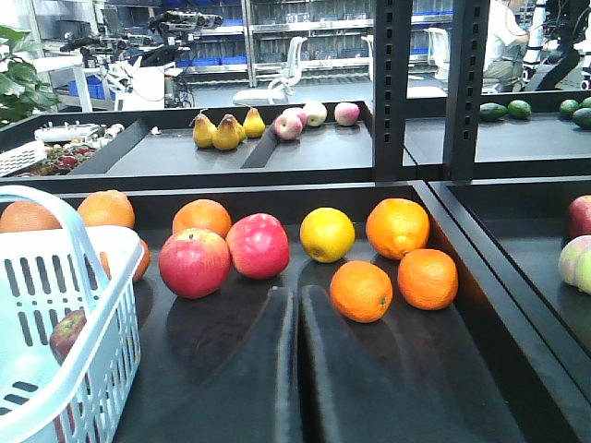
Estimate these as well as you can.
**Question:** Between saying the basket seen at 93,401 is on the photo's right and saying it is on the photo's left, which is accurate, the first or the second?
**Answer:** the second

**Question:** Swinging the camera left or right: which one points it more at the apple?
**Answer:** left

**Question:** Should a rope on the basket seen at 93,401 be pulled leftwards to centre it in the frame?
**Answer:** no

